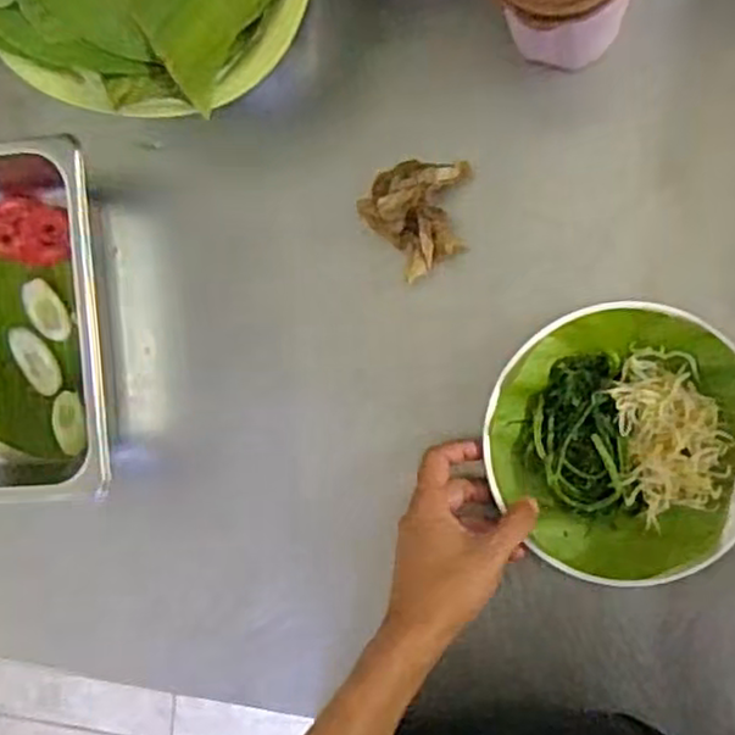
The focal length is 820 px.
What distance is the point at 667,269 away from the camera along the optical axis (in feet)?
1.85

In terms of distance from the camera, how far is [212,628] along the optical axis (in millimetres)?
649

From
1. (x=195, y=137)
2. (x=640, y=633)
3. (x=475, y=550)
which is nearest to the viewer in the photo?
(x=475, y=550)

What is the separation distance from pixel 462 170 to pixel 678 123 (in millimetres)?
151

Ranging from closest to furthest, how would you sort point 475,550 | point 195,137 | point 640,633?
point 475,550 < point 640,633 < point 195,137

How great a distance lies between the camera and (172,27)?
56.1cm

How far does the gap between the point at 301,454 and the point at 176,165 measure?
9.49 inches

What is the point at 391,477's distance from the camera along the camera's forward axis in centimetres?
60.2

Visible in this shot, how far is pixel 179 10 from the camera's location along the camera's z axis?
558mm

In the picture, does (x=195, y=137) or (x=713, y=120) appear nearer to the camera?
(x=713, y=120)

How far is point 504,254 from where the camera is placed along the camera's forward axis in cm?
59.0

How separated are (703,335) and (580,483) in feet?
0.43

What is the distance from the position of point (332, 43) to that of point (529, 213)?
0.19 metres

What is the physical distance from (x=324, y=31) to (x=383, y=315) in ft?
0.68

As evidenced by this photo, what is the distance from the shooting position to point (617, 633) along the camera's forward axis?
0.58 metres

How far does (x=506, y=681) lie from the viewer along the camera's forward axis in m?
0.58

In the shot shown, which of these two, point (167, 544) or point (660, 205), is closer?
point (660, 205)

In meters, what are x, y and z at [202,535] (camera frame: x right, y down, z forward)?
(-0.126, 0.135, 0.659)

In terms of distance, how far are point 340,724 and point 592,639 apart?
0.724 feet

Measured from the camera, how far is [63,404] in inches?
26.71

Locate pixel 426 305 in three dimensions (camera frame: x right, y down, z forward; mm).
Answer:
(46, -44, 600)

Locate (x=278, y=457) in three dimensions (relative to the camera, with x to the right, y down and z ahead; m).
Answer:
(-0.065, 0.071, 0.635)

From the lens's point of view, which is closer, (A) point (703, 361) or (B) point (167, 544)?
(A) point (703, 361)
